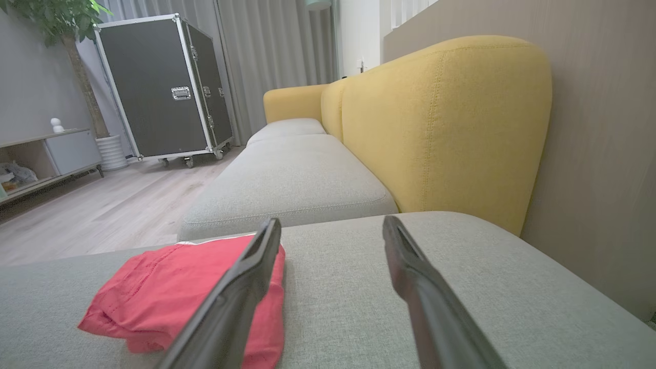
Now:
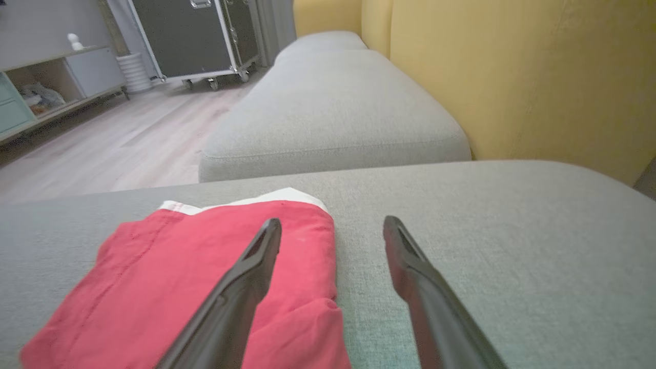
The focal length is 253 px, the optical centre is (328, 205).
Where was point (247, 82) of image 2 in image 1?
[221, 160]
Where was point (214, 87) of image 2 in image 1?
[189, 164]
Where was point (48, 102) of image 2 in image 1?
[21, 179]
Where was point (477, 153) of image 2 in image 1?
[401, 210]
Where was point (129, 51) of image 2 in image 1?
[108, 133]
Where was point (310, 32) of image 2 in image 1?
[279, 119]
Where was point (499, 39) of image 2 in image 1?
[401, 132]
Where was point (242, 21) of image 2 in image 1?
[218, 110]
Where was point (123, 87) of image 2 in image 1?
[98, 165]
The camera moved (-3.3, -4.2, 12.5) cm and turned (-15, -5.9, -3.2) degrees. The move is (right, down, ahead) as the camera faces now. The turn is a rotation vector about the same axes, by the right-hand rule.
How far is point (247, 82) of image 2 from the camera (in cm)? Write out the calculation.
Same point in image 1: (221, 160)
Lens distortion: small
Corrected for the turn = (221, 160) rotated by (15, 5.9, 3.2) degrees = (247, 84)
Parallax in y = 84 - 82 = 2 px, too small to triangulate
Depth by eye ≈ 242.0 cm
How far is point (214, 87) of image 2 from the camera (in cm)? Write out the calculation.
Same point in image 1: (189, 164)
Lens distortion: small
Corrected for the turn = (189, 164) rotated by (15, 5.9, 3.2) degrees = (216, 88)
Parallax in x = 216 - 214 = 2 px, too small to triangulate
Depth by eye ≈ 226.7 cm
